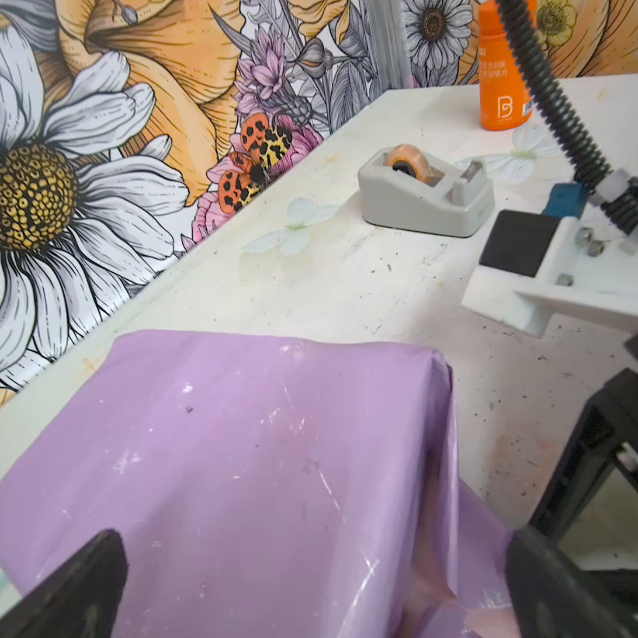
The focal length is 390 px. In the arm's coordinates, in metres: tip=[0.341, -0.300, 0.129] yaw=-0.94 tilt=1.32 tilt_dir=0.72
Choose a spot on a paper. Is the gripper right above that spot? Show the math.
Paper: pixel (256, 477)
Where the gripper would land: (353, 603)
Offset right in the image ≈ -0.036 m
Offset up in the image ≈ 0.044 m
Image right, in the arm's axes = (cos(yaw), sin(yaw)) = (cos(-0.94), sin(-0.94)) = (0.590, -0.808)
Image up, in the arm's axes = (-sin(yaw), cos(yaw)) = (0.808, 0.590)
Move = offset right · image right + offset up · image up = -0.036 · (0.590, -0.808) + 0.044 · (0.808, 0.590) = (0.014, 0.055) m
Target = tip + move = (0.341, -0.300) + (0.014, 0.055) = (0.355, -0.245) m
Length of the move = √(0.014² + 0.055²) = 0.057 m
Lined up (within 0.02 m)? 0.057 ≥ 0.02, so no
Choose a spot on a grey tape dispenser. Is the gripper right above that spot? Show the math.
Grey tape dispenser: pixel (427, 194)
Where the gripper would land: (353, 603)
Offset right in the image ≈ 0.078 m
Offset up in the image ≈ 0.290 m
Image right, in the arm's axes = (cos(yaw), sin(yaw)) = (cos(-0.94), sin(-0.94)) = (0.590, -0.808)
Image up, in the arm's axes = (-sin(yaw), cos(yaw)) = (0.808, 0.590)
Move = offset right · image right + offset up · image up = 0.078 · (0.590, -0.808) + 0.290 · (0.808, 0.590) = (0.280, 0.108) m
Target = tip + move = (0.341, -0.300) + (0.280, 0.108) = (0.621, -0.192) m
Length of the move = √(0.280² + 0.108²) = 0.300 m
Lined up (within 0.02 m)? 0.300 ≥ 0.02, so no
